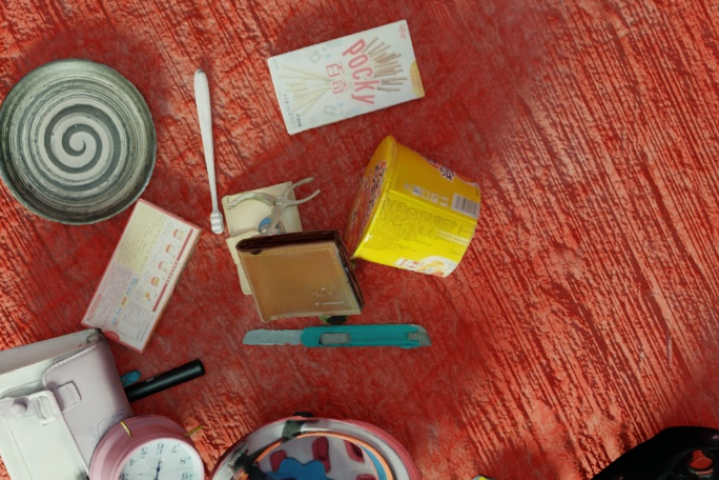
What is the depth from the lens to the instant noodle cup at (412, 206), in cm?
102.8
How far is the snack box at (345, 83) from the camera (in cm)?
105.4
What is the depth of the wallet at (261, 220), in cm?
107.7
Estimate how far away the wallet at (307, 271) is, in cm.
102.1
